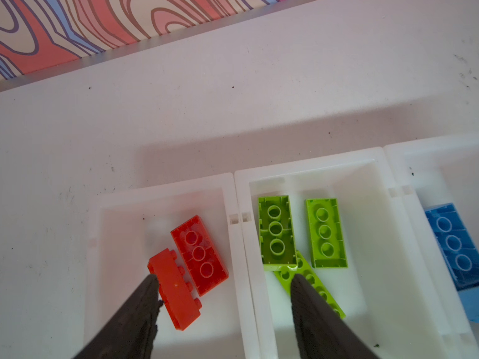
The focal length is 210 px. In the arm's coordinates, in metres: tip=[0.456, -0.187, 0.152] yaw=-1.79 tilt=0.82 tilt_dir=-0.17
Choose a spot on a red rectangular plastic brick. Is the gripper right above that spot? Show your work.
Red rectangular plastic brick: at (208, 272)
Spot straight below the gripper: (229, 269)
Gap right in the image ≈ -0.020 m
Gap up in the image ≈ -0.002 m
Image right, in the arm's axes = (cos(yaw), sin(yaw)) = (cos(-1.79), sin(-1.79)) = (-0.217, -0.976)
Image up, in the arm's axes = (-sin(yaw), cos(yaw)) = (0.976, -0.217)
Move = gap right × image right + gap up × image up = -0.020 × (-0.217, -0.976) + (-0.002) × (0.976, -0.217) = (0.002, 0.020) m
Target = tip + move = (0.456, -0.187) + (0.002, 0.020) = (0.458, -0.167) m
Length of the move = √(0.002² + 0.020²) = 0.02010 m
Lined up (within 0.02 m)? 0.02010 ≥ 0.02, so no
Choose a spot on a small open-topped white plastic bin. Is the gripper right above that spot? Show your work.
Small open-topped white plastic bin: at (394, 292)
Spot straight below the gripper: (229, 269)
Gap right in the image ≈ 0.130 m
Gap up in the image ≈ -0.014 m
Image right, in the arm's axes = (cos(yaw), sin(yaw)) = (cos(-1.79), sin(-1.79)) = (-0.217, -0.976)
Image up, in the arm's axes = (-sin(yaw), cos(yaw)) = (0.976, -0.217)
Move = gap right × image right + gap up × image up = 0.130 × (-0.217, -0.976) + (-0.014) × (0.976, -0.217) = (-0.042, -0.124) m
Target = tip + move = (0.456, -0.187) + (-0.042, -0.124) = (0.414, -0.311) m
Length of the move = √((-0.042)² + (-0.124)²) = 0.131 m
Lined up (within 0.02 m)? 0.131 ≥ 0.02, so no
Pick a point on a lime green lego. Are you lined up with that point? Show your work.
Lime green lego: at (327, 249)
Spot straight below the gripper: (229, 269)
Gap right in the image ≈ 0.100 m
Gap up in the image ≈ 0.017 m
Image right, in the arm's axes = (cos(yaw), sin(yaw)) = (cos(-1.79), sin(-1.79)) = (-0.217, -0.976)
Image up, in the arm's axes = (-sin(yaw), cos(yaw)) = (0.976, -0.217)
Move = gap right × image right + gap up × image up = 0.100 × (-0.217, -0.976) + 0.017 × (0.976, -0.217) = (-0.005, -0.101) m
Target = tip + move = (0.456, -0.187) + (-0.005, -0.101) = (0.451, -0.288) m
Length of the move = √((-0.005)² + (-0.101)²) = 0.101 m
Lined up (within 0.02 m)? 0.101 ≥ 0.02, so no
